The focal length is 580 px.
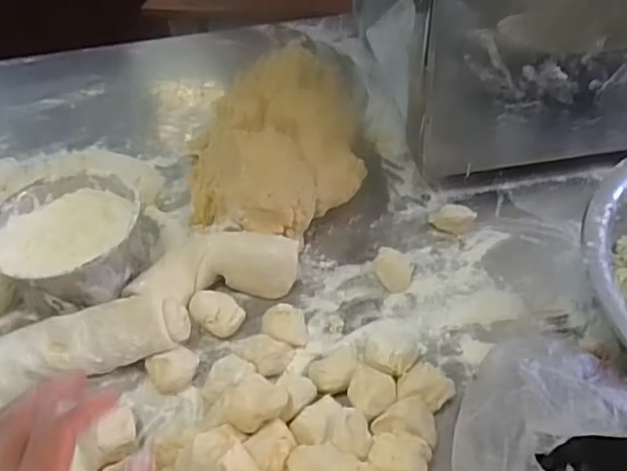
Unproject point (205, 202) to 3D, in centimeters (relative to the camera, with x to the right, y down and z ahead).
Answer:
(-12.6, -3.8, 67.4)

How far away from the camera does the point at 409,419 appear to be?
1.581ft

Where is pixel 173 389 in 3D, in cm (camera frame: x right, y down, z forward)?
(-12.8, 14.2, 53.2)

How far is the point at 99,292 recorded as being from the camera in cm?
57.1

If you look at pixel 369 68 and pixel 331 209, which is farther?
pixel 369 68

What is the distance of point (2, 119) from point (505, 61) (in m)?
0.75

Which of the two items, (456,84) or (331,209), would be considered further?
(331,209)

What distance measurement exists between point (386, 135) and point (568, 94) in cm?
24.3

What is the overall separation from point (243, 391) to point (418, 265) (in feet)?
0.81

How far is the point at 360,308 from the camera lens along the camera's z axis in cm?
59.3

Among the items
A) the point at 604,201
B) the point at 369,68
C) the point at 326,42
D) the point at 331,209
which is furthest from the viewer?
the point at 326,42

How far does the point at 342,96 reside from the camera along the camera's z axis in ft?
2.38

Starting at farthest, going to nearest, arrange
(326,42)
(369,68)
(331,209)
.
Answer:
(326,42) → (369,68) → (331,209)

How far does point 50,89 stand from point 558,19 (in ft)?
2.57

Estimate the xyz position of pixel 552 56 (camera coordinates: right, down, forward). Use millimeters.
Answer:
(248, -185, 599)

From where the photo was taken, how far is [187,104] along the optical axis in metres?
0.90

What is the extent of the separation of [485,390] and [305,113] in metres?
0.39

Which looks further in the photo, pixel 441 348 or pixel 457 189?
pixel 457 189

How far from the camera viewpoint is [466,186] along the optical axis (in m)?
0.72

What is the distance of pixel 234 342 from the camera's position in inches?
22.73

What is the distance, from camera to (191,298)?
591 millimetres

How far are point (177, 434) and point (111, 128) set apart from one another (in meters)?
0.55

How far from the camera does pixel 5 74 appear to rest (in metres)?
1.00
